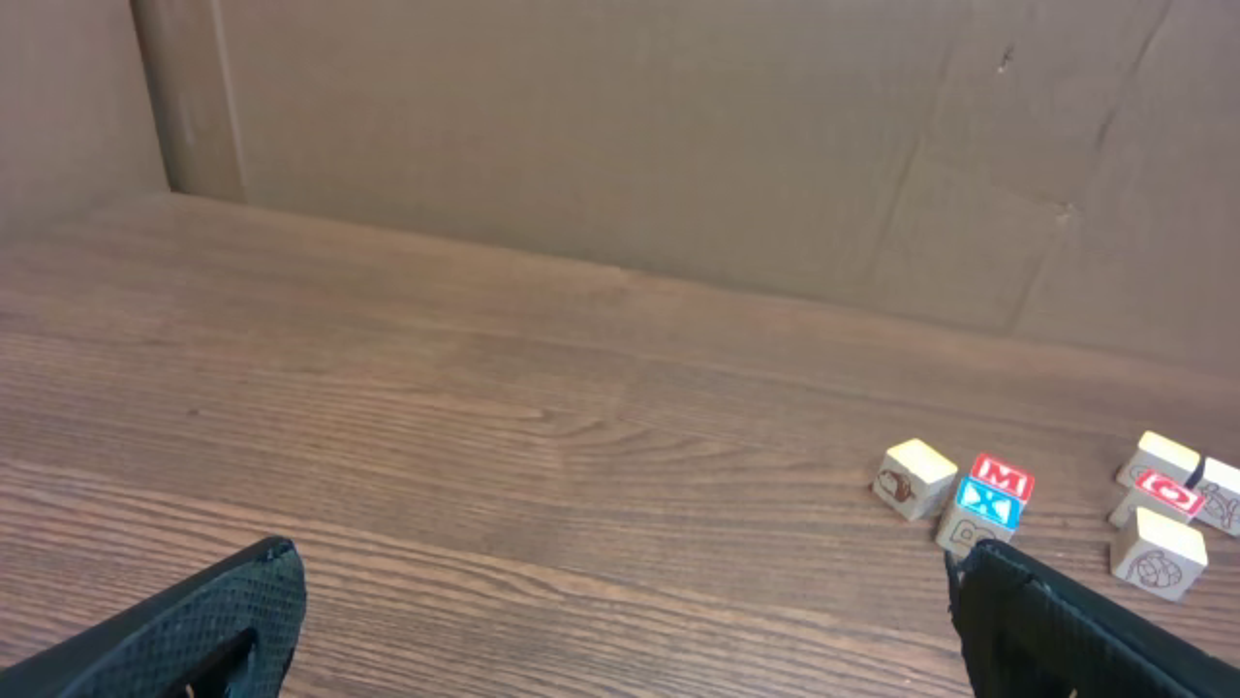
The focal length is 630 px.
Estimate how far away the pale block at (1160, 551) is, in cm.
33.2
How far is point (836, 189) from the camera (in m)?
0.565
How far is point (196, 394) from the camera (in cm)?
37.3
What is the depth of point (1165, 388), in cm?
54.0
